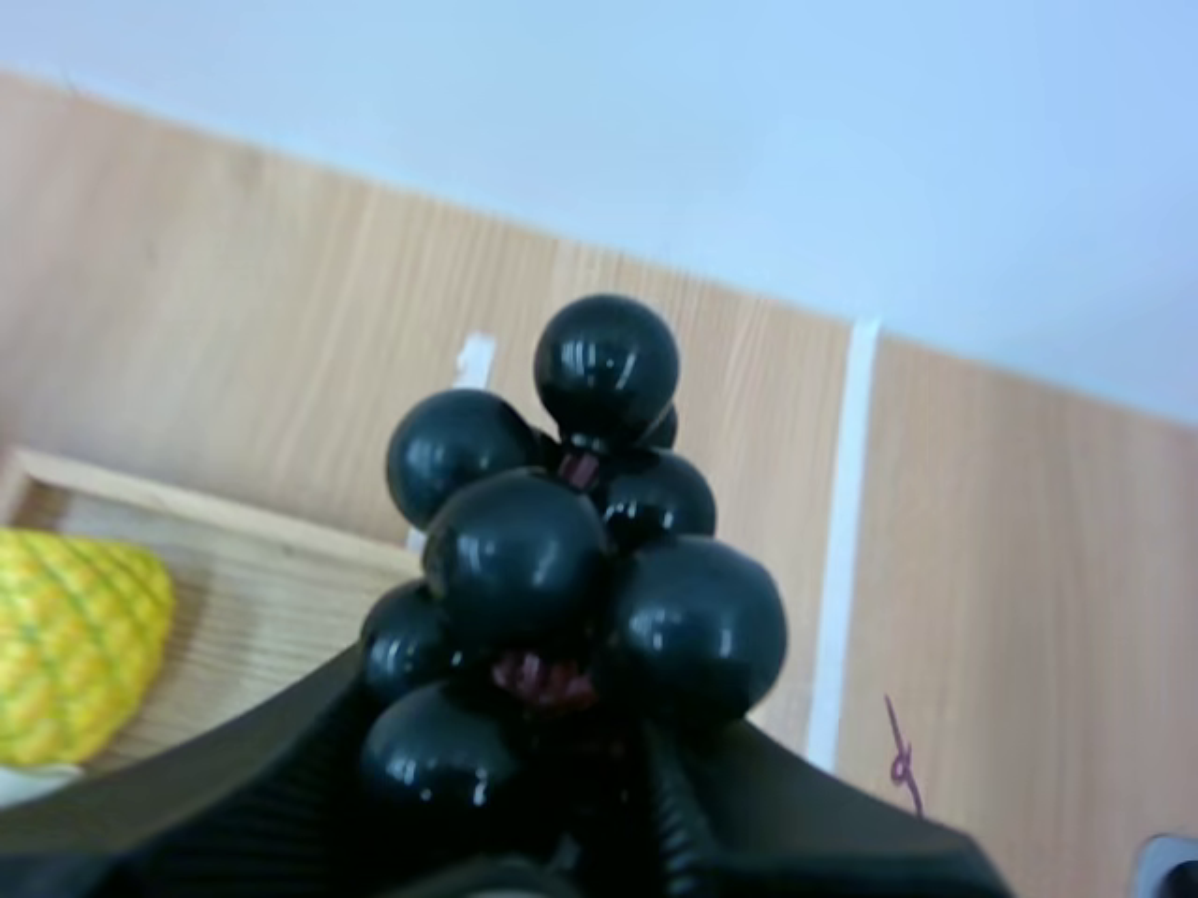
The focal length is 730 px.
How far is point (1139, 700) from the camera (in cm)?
30.8
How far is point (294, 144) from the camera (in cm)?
29.8
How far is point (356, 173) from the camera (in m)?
0.30
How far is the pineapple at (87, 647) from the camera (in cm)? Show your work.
Real size ≈ 6.0 cm
Edges: (87, 539), (87, 758)
Size in the image = 758 - 539 = 219 px
Distance = focal length · real size / size in the image = 730 · 6.0 / 219 = 20.0 cm
